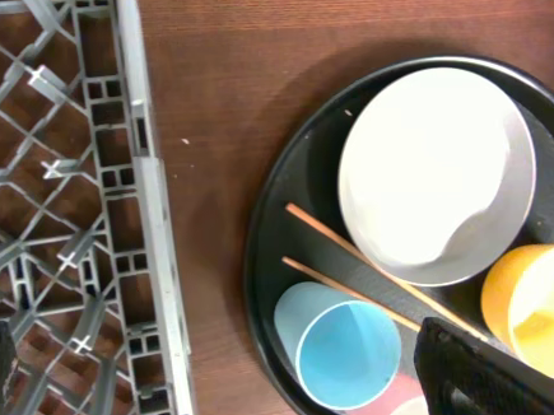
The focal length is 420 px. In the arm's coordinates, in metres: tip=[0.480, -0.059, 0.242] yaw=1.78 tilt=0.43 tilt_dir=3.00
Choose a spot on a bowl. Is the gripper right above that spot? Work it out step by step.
Bowl: at (437, 180)
Where the gripper would land: (169, 221)
Gap right in the picture ≈ 0.239 m
Gap up in the picture ≈ 0.035 m
Picture right, in the arm's axes = (cos(yaw), sin(yaw)) = (cos(1.78), sin(1.78)) = (-0.208, 0.978)
Picture up, in the arm's axes = (-sin(yaw), cos(yaw)) = (-0.978, -0.208)
Move = gap right × picture right + gap up × picture up = 0.239 × (-0.208, 0.978) + 0.035 × (-0.978, -0.208) = (-0.084, 0.226) m
New position = tip + move = (0.480, -0.059) + (-0.084, 0.226) = (0.396, 0.167) m
Length of the move = √((-0.084)² + 0.226²) = 0.241 m
Lined up (within 0.02 m)? 0.241 ≥ 0.02, so no
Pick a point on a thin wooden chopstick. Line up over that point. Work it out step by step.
Thin wooden chopstick: at (292, 208)
Where the gripper would land: (169, 221)
Gap right in the picture ≈ 0.102 m
Gap up in the picture ≈ 0.011 m
Picture right, in the arm's axes = (cos(yaw), sin(yaw)) = (cos(1.78), sin(1.78)) = (-0.208, 0.978)
Picture up, in the arm's axes = (-sin(yaw), cos(yaw)) = (-0.978, -0.208)
Move = gap right × picture right + gap up × picture up = 0.102 × (-0.208, 0.978) + 0.011 × (-0.978, -0.208) = (-0.032, 0.097) m
New position = tip + move = (0.480, -0.059) + (-0.032, 0.097) = (0.448, 0.038) m
Length of the move = √((-0.032)² + 0.097²) = 0.102 m
Lined up before the move (within 0.02 m)? 0.102 ≥ 0.02, so no
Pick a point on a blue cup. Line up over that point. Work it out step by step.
Blue cup: at (338, 332)
Where the gripper would land: (169, 221)
Gap right in the picture ≈ 0.130 m
Gap up in the picture ≈ -0.085 m
Picture right, in the arm's axes = (cos(yaw), sin(yaw)) = (cos(1.78), sin(1.78)) = (-0.208, 0.978)
Picture up, in the arm's axes = (-sin(yaw), cos(yaw)) = (-0.978, -0.208)
Move = gap right × picture right + gap up × picture up = 0.130 × (-0.208, 0.978) + (-0.085) × (-0.978, -0.208) = (0.056, 0.145) m
New position = tip + move = (0.480, -0.059) + (0.056, 0.145) = (0.536, 0.086) m
Length of the move = √(0.056² + 0.145²) = 0.155 m
Lined up before the move (within 0.02 m)? 0.155 ≥ 0.02, so no
